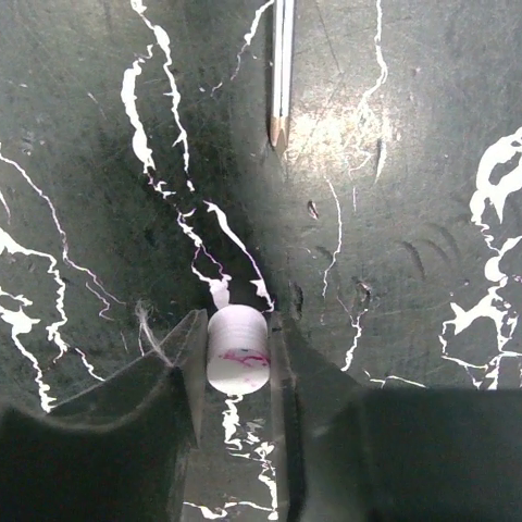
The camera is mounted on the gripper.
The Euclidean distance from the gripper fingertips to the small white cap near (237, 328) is 0.2 in.
